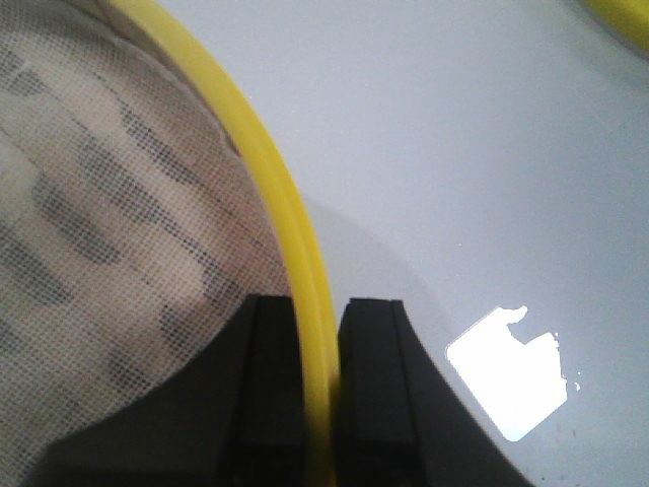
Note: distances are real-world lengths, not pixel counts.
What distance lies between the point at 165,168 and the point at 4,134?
1.89 inches

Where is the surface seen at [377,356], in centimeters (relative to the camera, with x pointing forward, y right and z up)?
(9.2, 1.0, -2.5)

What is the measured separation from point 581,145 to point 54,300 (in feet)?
0.74

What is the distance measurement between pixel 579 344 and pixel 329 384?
0.564 feet

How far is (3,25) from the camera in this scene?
13.9 centimetres

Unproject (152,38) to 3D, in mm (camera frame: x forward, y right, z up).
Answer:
(100, -35, 37)

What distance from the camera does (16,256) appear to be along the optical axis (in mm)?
144

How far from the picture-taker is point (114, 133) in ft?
0.46

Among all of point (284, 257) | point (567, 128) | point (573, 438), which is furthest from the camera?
point (567, 128)

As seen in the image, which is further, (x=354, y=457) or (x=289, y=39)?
(x=289, y=39)

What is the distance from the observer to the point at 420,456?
6.9 centimetres

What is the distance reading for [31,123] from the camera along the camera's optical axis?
142 mm

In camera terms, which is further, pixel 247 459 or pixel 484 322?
pixel 484 322

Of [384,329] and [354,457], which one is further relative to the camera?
[384,329]

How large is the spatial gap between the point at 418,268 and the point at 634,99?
0.14 meters

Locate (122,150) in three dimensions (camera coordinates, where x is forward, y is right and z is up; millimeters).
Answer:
(140, -57, 20)

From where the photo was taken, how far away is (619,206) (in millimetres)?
231

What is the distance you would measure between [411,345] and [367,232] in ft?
0.41

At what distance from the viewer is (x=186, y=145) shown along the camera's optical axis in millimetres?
139

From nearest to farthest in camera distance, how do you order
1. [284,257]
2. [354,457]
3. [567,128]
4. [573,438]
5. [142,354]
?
[354,457], [284,257], [142,354], [573,438], [567,128]

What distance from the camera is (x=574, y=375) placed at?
0.708 feet

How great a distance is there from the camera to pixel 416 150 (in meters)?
0.23

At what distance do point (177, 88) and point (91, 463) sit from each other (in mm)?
100
